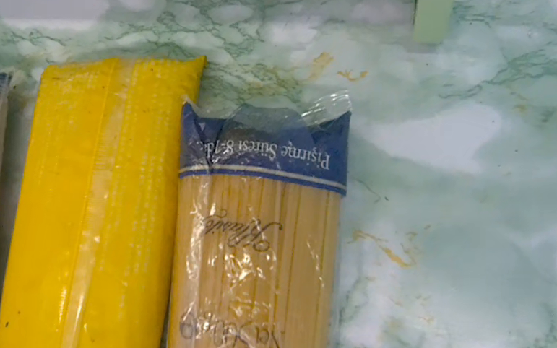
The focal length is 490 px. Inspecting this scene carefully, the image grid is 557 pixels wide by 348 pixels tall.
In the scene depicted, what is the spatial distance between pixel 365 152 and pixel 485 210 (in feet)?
0.173

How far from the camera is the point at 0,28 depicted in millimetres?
280

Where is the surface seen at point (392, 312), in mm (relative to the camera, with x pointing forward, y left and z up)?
(214, -46, -52)

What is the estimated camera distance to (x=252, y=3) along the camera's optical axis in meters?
0.254

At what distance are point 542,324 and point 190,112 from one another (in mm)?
159

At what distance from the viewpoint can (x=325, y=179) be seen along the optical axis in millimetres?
205

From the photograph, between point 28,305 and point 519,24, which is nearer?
point 28,305

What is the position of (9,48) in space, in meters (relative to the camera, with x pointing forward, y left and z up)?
(0.276, 0.165, 0.073)

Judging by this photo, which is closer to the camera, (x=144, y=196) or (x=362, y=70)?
(x=144, y=196)

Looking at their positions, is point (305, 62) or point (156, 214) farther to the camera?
point (305, 62)

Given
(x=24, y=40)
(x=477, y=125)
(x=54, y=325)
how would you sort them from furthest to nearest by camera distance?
(x=24, y=40) → (x=477, y=125) → (x=54, y=325)

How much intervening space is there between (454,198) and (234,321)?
0.343 feet

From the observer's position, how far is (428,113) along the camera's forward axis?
0.746 feet

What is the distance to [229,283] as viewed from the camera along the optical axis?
7.62 inches

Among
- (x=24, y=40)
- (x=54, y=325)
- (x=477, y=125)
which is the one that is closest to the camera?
(x=54, y=325)

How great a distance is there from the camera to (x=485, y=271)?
212 millimetres

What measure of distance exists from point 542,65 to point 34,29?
27.1 cm

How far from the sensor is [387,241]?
0.220 m

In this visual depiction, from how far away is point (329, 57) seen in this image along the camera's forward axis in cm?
24.0

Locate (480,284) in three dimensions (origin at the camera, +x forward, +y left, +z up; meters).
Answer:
(0.211, -0.079, -0.040)

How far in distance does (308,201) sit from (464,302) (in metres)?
0.072

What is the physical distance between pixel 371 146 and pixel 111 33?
0.156 meters

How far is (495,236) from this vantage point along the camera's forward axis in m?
0.214
